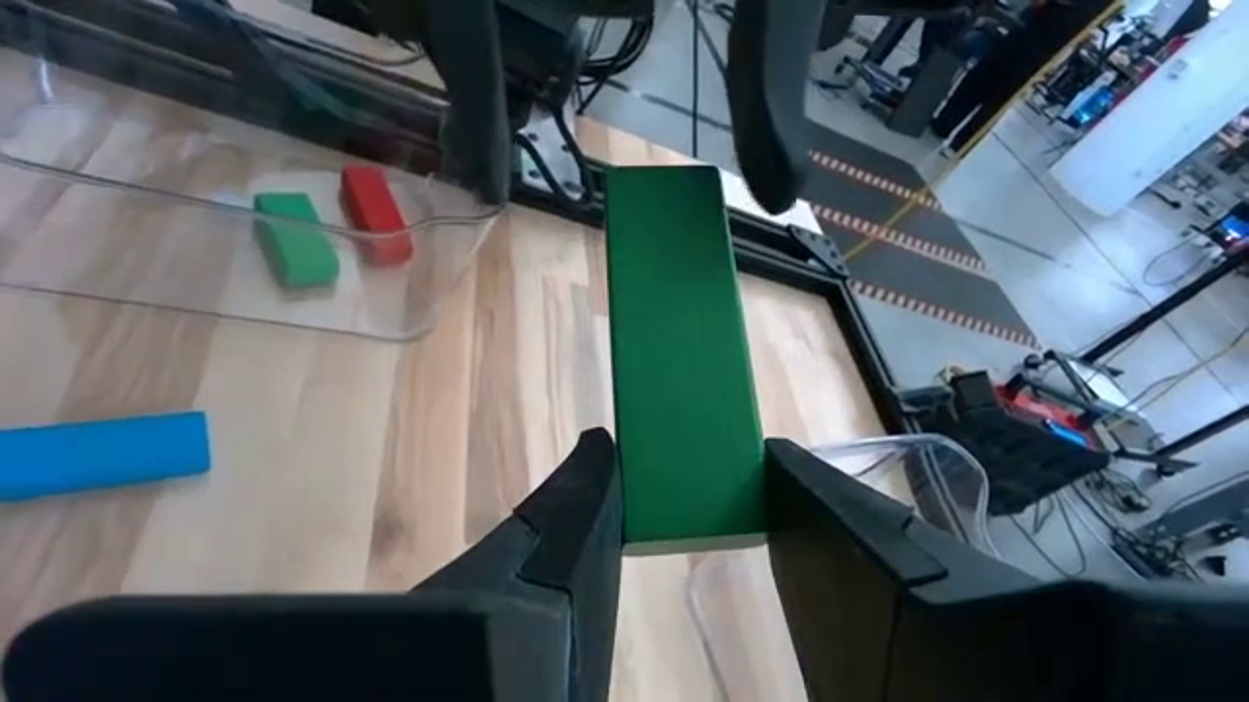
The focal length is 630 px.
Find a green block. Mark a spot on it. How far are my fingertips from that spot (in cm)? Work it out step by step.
Where the fingertips would meet: pixel (699, 461), depth ≈ 10.9 cm
Green block: pixel (687, 410), depth ≈ 10.6 cm
Forward = object depth - fingertip depth = 10.6 - 10.9 = -0.3 cm
Right of the fingertips ≈ -0.2 cm
Down from the fingertips ≈ -0.9 cm
Distance = √(forward² + right² + down²) = √((-0.3)² + (-0.2)² + (-0.9)²) = 1.0 cm
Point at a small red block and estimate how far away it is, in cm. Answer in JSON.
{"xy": [371, 205], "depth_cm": 40.7}
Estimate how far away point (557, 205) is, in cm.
52.2
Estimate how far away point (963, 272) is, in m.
3.491
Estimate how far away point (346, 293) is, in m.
0.372
